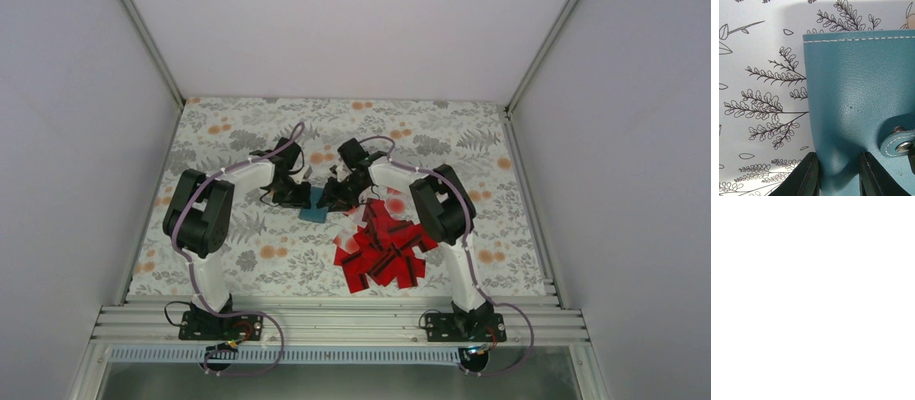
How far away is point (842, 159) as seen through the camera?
0.085 m

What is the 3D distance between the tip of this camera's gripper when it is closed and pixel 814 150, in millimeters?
17

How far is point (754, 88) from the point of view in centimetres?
8.5

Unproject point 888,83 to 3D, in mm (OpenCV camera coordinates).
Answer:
(33, -7, 77)

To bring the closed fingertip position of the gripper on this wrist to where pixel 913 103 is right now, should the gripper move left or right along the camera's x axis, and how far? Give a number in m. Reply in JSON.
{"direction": "right", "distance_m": 0.036}

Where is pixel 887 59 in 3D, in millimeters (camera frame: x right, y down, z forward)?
(30, -17, 73)

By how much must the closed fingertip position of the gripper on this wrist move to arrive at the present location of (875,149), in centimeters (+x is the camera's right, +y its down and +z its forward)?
(1.8, -0.7, -0.5)

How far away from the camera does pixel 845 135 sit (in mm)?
82

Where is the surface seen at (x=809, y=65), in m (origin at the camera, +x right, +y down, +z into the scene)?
(-0.003, -0.014, 0.076)

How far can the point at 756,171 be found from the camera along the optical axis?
98 millimetres

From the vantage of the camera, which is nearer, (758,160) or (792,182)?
(792,182)

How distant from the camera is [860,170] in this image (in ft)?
0.281

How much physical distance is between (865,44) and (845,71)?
1.3cm

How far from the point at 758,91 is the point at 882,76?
0.188 ft

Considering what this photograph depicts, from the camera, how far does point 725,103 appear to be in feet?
0.276

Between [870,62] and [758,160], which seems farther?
[758,160]

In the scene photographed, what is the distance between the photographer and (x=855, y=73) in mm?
72

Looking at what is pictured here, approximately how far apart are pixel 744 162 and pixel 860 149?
0.059 meters

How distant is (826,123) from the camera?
0.079m

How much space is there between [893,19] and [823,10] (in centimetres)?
3.8

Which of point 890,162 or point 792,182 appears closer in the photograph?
point 792,182

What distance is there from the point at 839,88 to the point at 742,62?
0.144 feet

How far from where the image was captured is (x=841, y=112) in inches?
3.03

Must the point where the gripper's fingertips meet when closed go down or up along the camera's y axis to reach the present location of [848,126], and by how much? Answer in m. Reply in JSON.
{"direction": "up", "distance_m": 0.021}

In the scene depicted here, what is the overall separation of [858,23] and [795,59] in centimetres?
3.6
